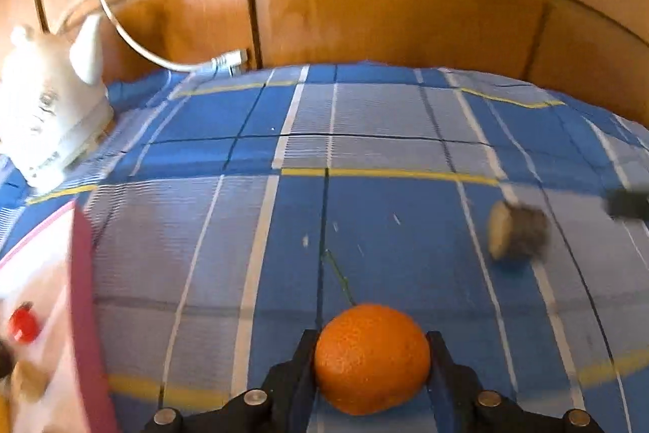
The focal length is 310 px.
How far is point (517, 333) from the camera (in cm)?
15.0
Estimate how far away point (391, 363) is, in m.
0.09
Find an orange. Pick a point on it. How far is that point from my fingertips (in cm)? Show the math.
Where the fingertips would meet: pixel (370, 338), depth: about 13.1 cm
Orange: pixel (371, 355), depth: about 8.8 cm
Ahead = object depth - fingertip depth = 8.8 - 13.1 = -4.3 cm
Right of the fingertips: about 0.1 cm
Down from the fingertips: about -0.6 cm
Straight-line distance = sqrt(ahead^2 + right^2 + down^2) = sqrt((-4.3)^2 + 0.1^2 + (-0.6)^2) = 4.3 cm
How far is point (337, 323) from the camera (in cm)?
9.8
